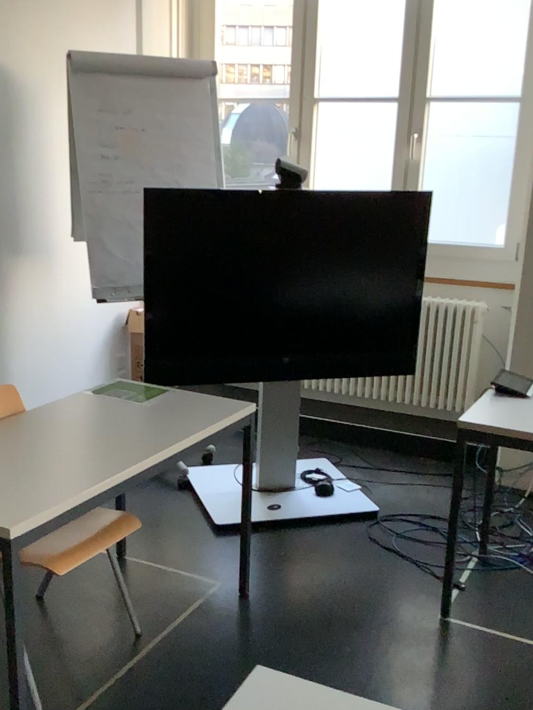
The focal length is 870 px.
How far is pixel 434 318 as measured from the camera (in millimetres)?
4752

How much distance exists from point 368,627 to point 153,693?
81cm

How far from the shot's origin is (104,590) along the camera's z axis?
3.11 meters

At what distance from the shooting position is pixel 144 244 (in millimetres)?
3782

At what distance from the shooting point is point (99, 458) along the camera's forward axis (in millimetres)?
2436

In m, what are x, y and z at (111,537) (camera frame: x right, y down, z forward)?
(-0.42, 0.50, 2.37)

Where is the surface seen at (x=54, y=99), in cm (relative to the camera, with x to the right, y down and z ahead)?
(-100, -121, 415)

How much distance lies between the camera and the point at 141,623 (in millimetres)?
2918

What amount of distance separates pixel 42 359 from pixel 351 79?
7.37 ft

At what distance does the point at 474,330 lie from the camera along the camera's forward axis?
4.76 meters

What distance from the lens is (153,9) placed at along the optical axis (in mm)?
4858

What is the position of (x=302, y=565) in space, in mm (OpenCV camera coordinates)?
(140, 830, 3420)

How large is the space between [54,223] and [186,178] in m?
0.69

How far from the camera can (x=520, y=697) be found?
8.53ft

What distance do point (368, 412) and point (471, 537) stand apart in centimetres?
127

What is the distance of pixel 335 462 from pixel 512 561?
123cm

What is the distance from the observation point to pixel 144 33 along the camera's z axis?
480 centimetres
